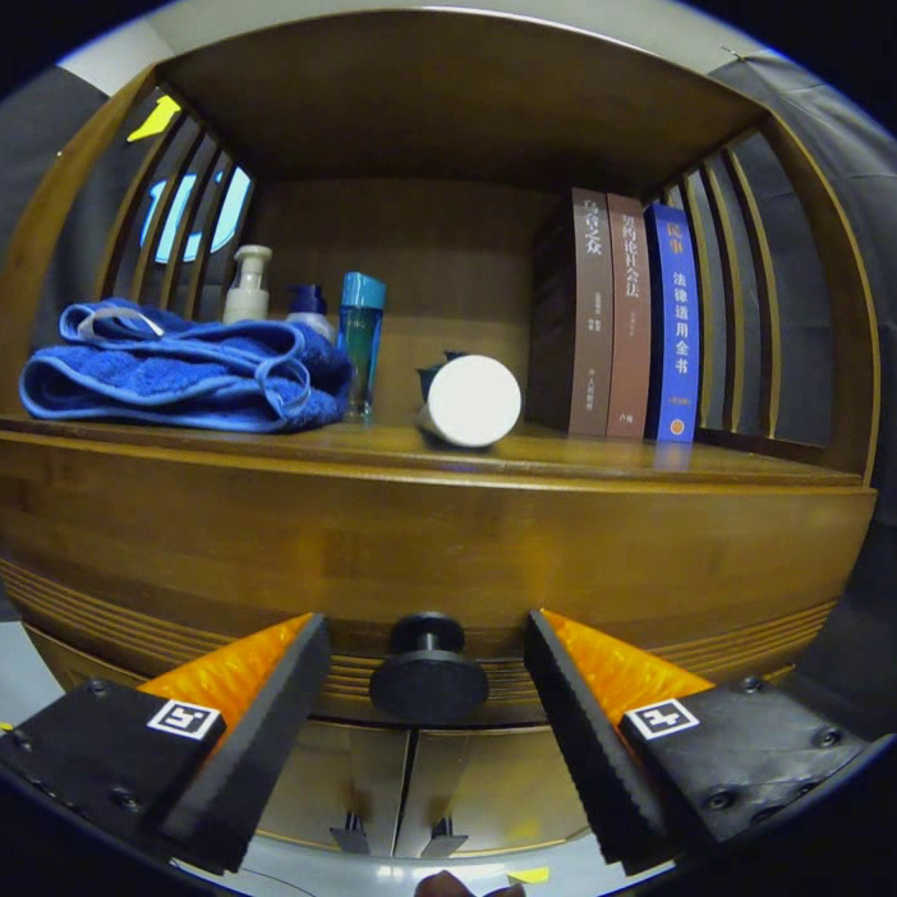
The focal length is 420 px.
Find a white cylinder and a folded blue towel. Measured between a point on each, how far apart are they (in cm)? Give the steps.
White cylinder: pixel (473, 401), depth ≈ 16.4 cm
Folded blue towel: pixel (184, 373), depth ≈ 16.0 cm
Offset across the image ≈ 12.7 cm
Depth offset = 16.4 - 16.0 = 0.4 cm
Straight-line distance = √(offset across the image² + depth offset²) = √(12.7² + 0.4²) = 12.7 cm
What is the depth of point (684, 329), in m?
0.306
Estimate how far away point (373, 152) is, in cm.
36.6
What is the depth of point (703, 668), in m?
0.147
